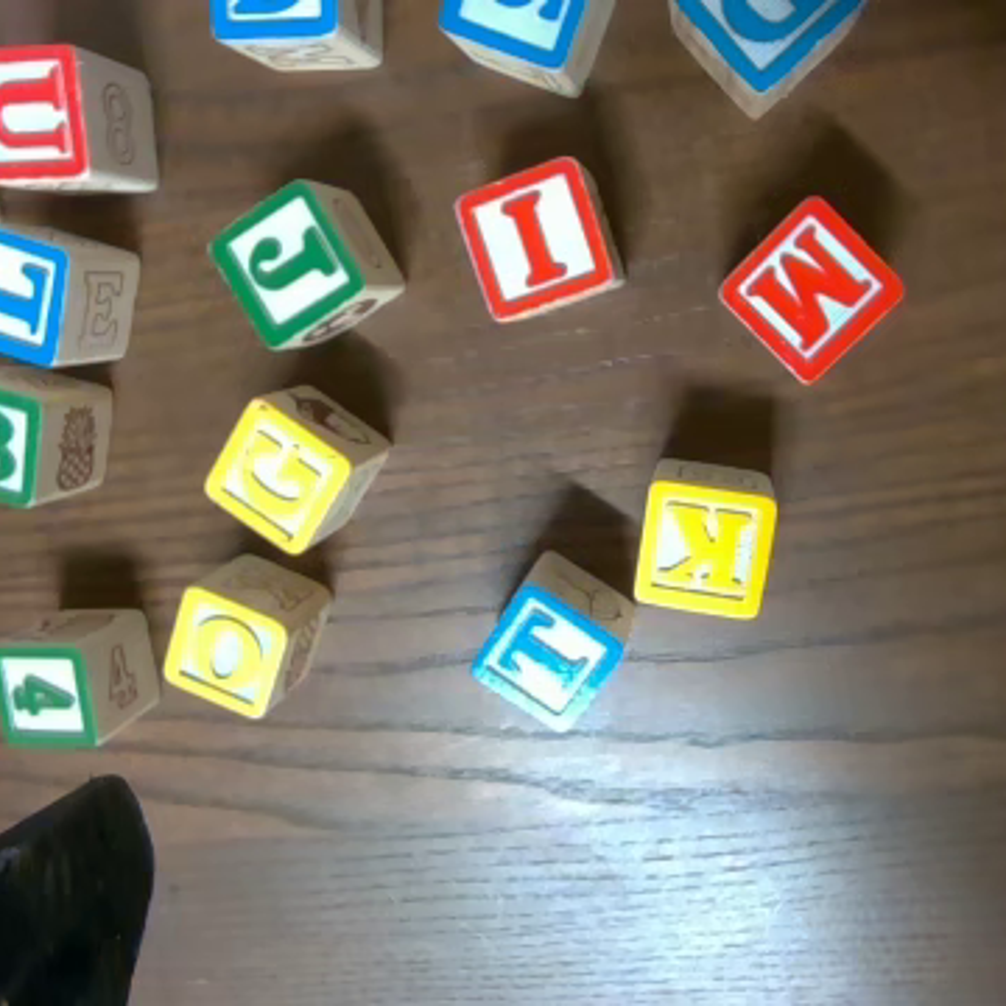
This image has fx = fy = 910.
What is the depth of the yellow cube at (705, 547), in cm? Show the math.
Physical size ~ 3.4 cm
Endpoints: (696, 610), (718, 469)
Size in pixels = sqrt((718 - 696)**2 + (610 - 469)**2) = 143 px
Distance = focal length * physical size / size in pixels = 910 * 3.4 / 143 = 21.6 cm
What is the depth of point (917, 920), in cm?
26.0
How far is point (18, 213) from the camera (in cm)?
25.2
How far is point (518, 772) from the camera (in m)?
0.27
